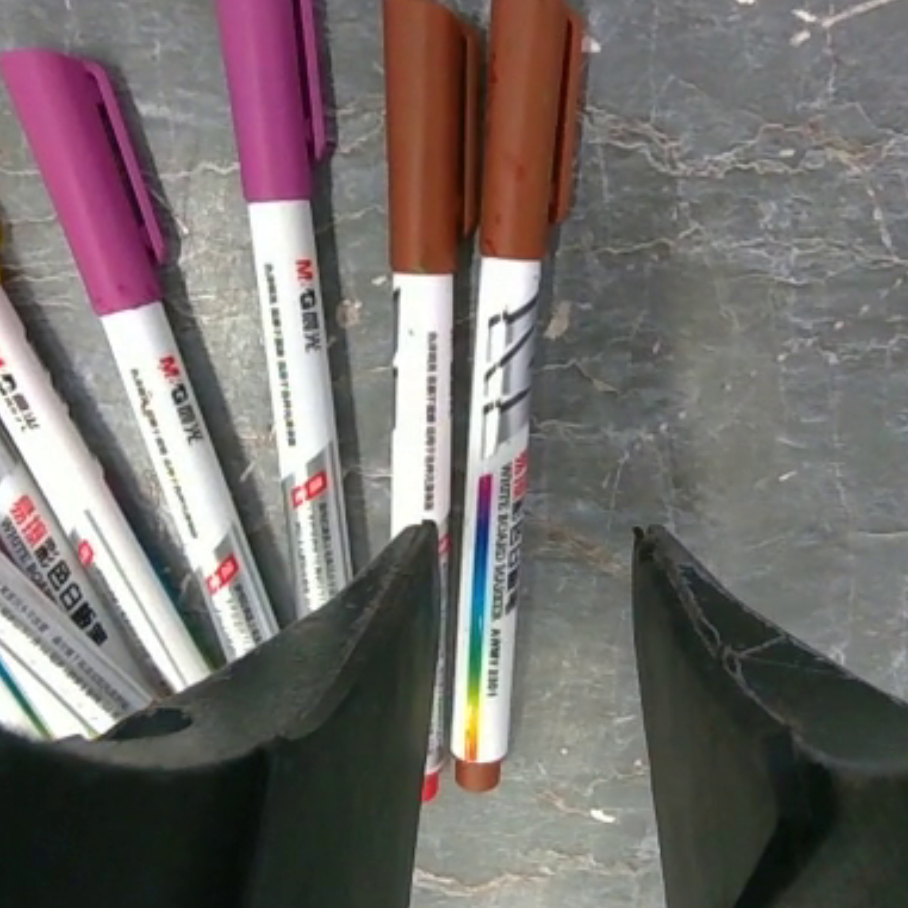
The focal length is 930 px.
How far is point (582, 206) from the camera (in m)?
0.16
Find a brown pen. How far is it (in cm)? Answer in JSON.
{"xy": [432, 53], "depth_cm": 14.0}
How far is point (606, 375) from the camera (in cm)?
16.4
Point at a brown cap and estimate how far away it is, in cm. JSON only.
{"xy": [537, 32], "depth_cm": 14.0}
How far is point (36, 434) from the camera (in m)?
0.15
